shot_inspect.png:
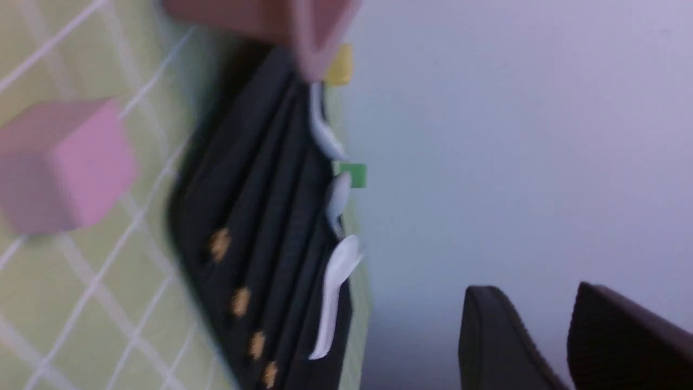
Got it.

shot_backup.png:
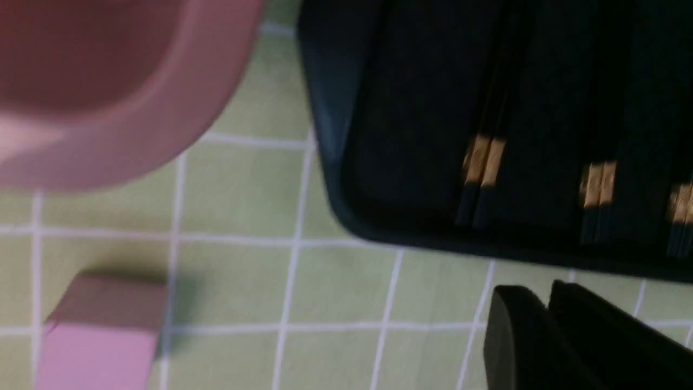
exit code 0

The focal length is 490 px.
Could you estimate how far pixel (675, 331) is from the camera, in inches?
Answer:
10.9
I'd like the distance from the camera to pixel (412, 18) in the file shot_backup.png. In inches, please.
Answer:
7.4
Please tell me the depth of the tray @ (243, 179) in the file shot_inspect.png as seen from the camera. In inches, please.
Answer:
15.5
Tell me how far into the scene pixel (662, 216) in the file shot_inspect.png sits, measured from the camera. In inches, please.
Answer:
27.4
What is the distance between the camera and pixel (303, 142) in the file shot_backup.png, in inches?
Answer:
7.7
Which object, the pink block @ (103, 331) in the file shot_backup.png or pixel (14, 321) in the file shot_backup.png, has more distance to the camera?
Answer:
pixel (14, 321) in the file shot_backup.png
